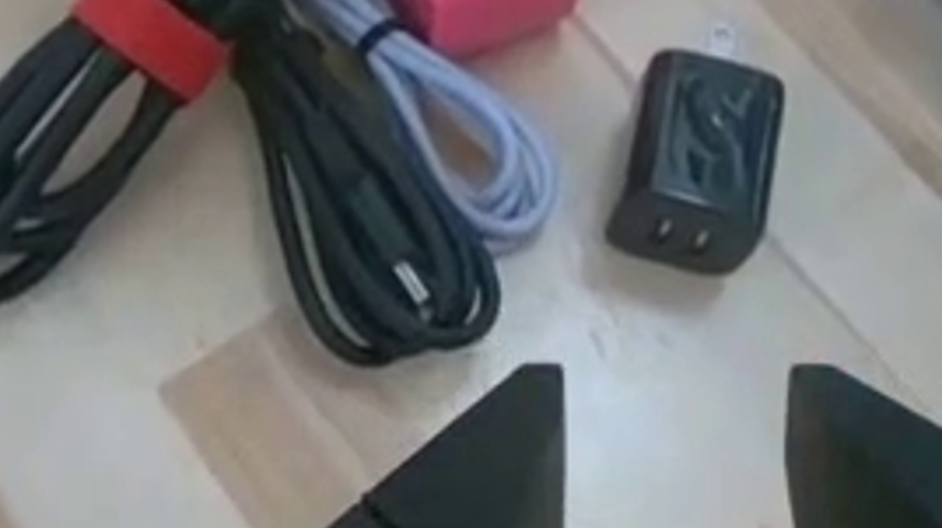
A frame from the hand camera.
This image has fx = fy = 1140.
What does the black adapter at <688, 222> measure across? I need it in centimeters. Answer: 3.1 cm
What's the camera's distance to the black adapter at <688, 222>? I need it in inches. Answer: About 9.6 in.
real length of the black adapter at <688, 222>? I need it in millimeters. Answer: Around 47 mm, longest side.
